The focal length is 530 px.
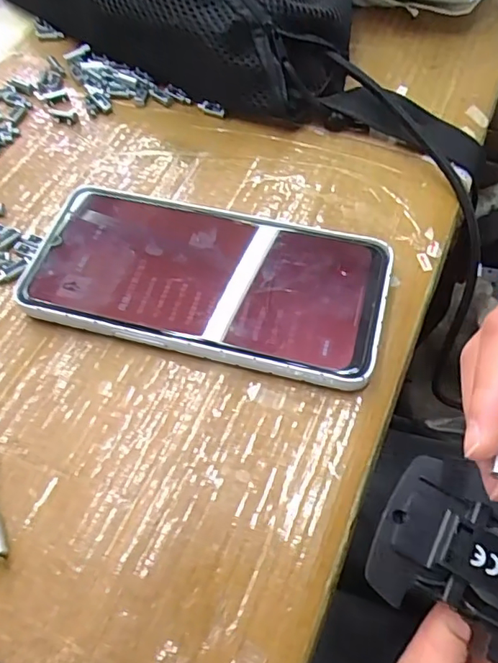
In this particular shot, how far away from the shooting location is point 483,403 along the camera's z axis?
155 millimetres

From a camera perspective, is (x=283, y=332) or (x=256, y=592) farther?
(x=283, y=332)

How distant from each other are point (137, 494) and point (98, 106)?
0.24 metres

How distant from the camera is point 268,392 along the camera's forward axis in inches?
8.93

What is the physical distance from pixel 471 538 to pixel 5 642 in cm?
15.8

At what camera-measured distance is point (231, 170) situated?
0.30m

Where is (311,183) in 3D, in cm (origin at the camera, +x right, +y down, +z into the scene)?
(3.4, -8.1, 28.8)

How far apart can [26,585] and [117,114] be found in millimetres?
265

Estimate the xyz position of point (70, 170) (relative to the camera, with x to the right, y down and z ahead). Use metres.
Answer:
(-0.103, -0.093, 0.304)

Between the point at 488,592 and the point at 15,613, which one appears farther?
the point at 15,613

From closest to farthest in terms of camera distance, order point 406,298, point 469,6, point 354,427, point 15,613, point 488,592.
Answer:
point 488,592 < point 15,613 < point 354,427 < point 406,298 < point 469,6

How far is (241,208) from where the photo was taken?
28.2cm

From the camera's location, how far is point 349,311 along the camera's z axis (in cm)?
23.5

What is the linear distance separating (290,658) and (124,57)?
0.34 metres

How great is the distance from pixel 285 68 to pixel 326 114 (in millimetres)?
34

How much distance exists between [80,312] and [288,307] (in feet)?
0.31

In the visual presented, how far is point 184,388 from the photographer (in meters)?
0.23

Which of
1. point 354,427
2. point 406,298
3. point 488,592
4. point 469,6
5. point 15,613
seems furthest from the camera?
point 469,6

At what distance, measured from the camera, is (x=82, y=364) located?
23.6 cm

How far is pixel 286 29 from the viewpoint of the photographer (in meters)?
0.29

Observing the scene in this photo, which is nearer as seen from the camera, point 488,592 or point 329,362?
point 488,592

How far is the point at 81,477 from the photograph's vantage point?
20.8 cm

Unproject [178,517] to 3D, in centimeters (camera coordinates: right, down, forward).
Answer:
(-2.6, 7.0, 19.9)
